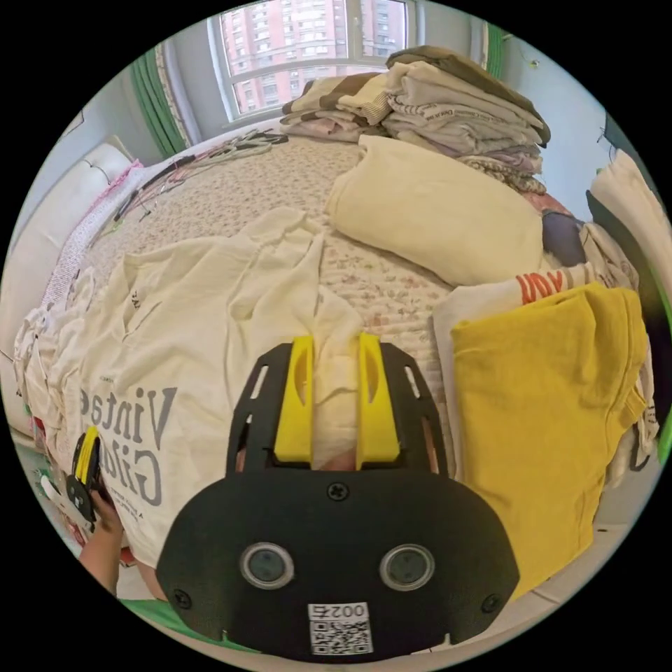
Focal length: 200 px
### Which one is less deep in the scene, the spot at (337, 274) or the spot at (255, 211)?
the spot at (337, 274)

### The spot at (362, 227) is how far from the camera? Measure in centimetres. No need to be exact.
approximately 20 cm

### Depth estimate for the spot at (256, 212), please. Measure in centimetres. No need to be exact.
approximately 27 cm

### Find the distance between the spot at (337, 274) and the spot at (256, 212). Measure in centimetres. No need to be exact.
approximately 20 cm

### Checking: how far is the spot at (436, 195) from my camera right now? Measure in centimetres. No need to be exact.
approximately 16 cm

